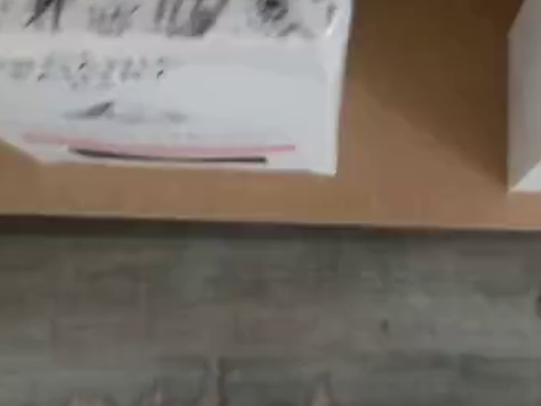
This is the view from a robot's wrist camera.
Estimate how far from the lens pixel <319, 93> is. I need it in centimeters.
I'd say 26.9 cm.
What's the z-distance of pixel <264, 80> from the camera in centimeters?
It's 25.7 cm away.
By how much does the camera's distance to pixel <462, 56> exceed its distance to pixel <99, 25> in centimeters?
17.8 cm.
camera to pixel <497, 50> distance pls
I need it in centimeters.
I'd say 40.3 cm.
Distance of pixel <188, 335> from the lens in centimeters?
The depth is 46.7 cm.
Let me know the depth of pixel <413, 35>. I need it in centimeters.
Maybe 40.7 cm.
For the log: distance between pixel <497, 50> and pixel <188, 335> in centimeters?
Estimated: 19.1 cm.
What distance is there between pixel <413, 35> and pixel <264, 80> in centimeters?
Approximately 16.6 cm.
